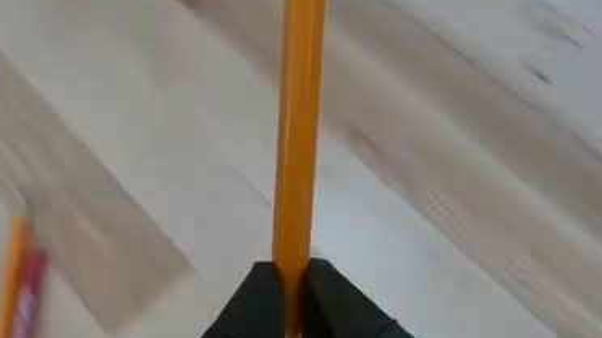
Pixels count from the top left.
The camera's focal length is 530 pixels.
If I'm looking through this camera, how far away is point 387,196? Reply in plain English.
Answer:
About 9.5 in.
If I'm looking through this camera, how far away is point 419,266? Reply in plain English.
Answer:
About 9.1 in.
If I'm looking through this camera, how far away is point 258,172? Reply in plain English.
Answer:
About 9.5 in.
